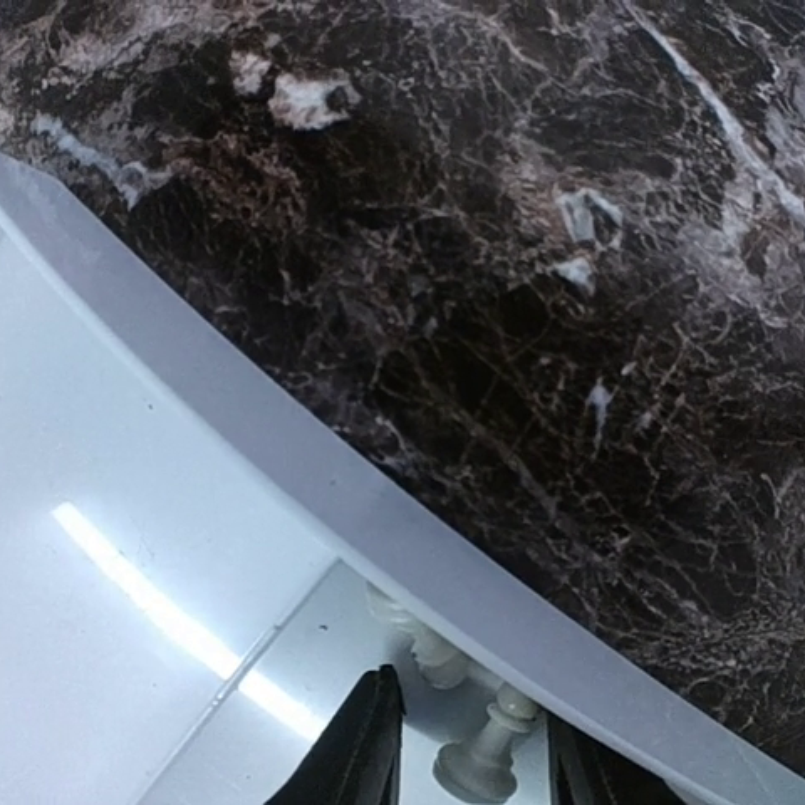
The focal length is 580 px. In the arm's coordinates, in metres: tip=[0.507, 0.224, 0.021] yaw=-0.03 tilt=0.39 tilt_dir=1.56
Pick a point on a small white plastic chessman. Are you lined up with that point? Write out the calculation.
Small white plastic chessman: at (475, 772)
Where the gripper would land: (474, 695)
Gap right in the picture ≈ 0.000 m
Gap up in the picture ≈ -0.009 m
Picture right, in the arm's axes = (cos(yaw), sin(yaw)) = (cos(-0.03), sin(-0.03)) = (1.000, -0.030)
Picture up, in the arm's axes = (-sin(yaw), cos(yaw)) = (0.030, 1.000)
Move = gap right × picture right + gap up × picture up = 0.000 × (1.000, -0.030) + (-0.009) × (0.030, 1.000) = (0.000, -0.009) m
Goal = tip + move = (0.507, 0.224) + (0.000, -0.009) = (0.507, 0.215) m
Length of the move = √(0.000² + (-0.009)²) = 0.009 m
Lined up (within 0.02 m)? 0.009 < 0.02, so yes
